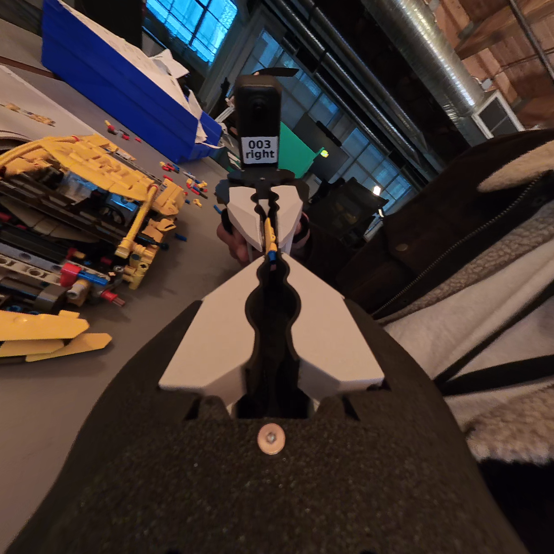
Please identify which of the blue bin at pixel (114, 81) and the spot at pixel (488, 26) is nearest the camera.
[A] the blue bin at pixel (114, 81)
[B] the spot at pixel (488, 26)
A
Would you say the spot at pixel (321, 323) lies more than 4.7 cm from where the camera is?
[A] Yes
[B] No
A
